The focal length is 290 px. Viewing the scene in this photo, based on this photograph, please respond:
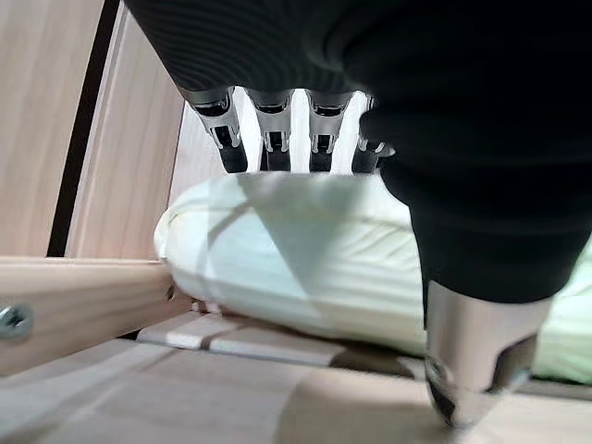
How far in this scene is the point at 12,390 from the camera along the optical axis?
2.73 inches

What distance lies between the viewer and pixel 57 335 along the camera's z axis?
9.0 cm

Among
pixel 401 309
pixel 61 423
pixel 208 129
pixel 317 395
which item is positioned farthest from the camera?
pixel 208 129

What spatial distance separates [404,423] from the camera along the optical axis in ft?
0.237

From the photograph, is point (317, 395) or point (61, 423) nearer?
point (61, 423)

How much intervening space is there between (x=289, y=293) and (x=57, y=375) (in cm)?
7.3

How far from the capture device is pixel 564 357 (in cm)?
10.3

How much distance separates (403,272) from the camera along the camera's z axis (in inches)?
4.16

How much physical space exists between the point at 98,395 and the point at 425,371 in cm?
8.5

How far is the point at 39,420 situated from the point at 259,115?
128 millimetres

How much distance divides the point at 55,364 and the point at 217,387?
0.162 feet

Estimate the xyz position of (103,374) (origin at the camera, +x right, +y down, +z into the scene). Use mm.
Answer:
(-57, 38, 84)

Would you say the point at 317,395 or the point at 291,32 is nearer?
the point at 291,32

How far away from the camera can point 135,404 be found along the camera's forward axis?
7.0cm

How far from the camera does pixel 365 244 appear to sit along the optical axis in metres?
0.108

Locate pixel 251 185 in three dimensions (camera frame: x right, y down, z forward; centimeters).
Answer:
(-2.2, -2.4, 12.7)

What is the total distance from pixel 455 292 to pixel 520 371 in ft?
0.084

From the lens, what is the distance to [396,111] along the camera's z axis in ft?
0.178

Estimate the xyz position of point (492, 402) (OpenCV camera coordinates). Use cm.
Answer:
(4.6, 3.9, 7.0)

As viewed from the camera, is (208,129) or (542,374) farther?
(208,129)

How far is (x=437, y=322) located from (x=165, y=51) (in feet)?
0.319

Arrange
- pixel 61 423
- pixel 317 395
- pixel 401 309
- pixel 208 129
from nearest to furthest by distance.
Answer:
pixel 61 423 → pixel 317 395 → pixel 401 309 → pixel 208 129

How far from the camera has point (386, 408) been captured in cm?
7.9
